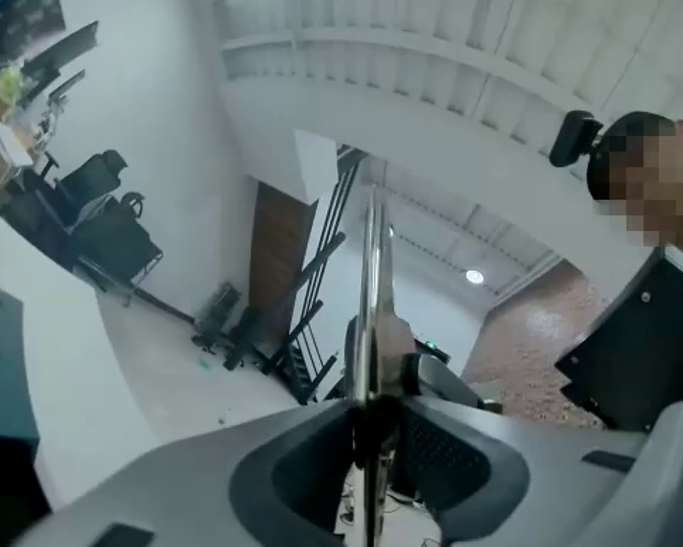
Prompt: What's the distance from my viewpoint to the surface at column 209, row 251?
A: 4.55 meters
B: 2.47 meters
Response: A

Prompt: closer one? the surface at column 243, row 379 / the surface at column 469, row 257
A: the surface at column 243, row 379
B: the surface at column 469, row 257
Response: A

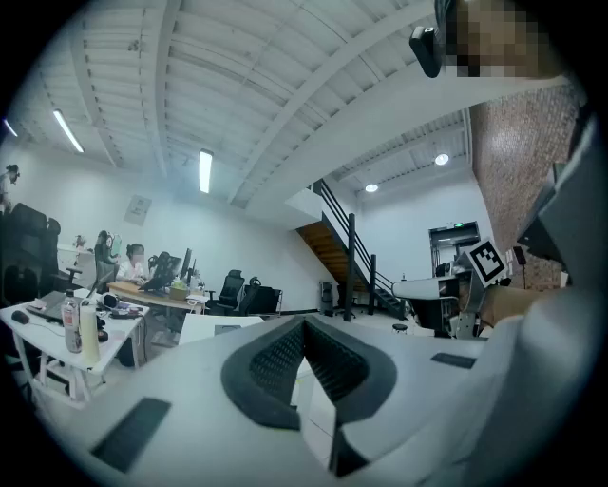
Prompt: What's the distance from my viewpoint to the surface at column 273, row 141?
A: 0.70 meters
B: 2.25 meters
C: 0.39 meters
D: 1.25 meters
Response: B

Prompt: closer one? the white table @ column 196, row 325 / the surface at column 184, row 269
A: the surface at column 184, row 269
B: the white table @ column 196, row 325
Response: B

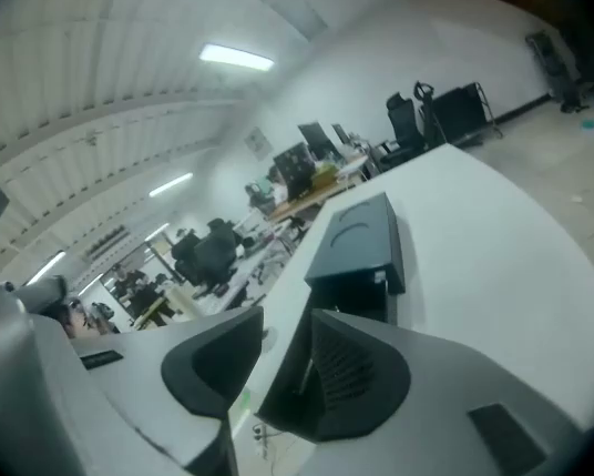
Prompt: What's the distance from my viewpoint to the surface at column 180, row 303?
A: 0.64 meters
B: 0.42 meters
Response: A

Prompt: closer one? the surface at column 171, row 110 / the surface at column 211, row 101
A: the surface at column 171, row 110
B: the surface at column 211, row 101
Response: A

